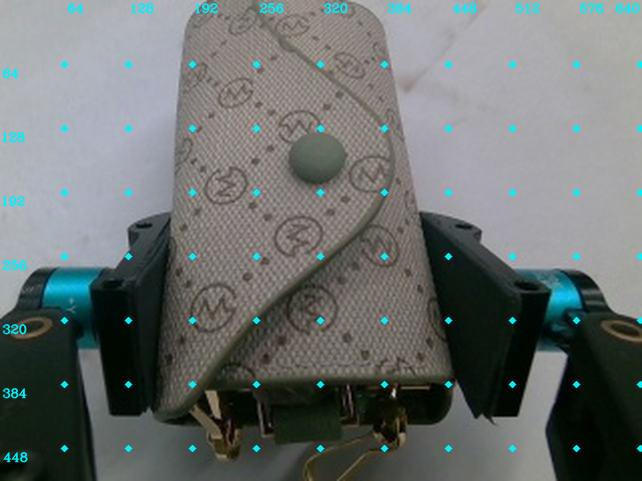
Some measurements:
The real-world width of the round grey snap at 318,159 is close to 1 cm.
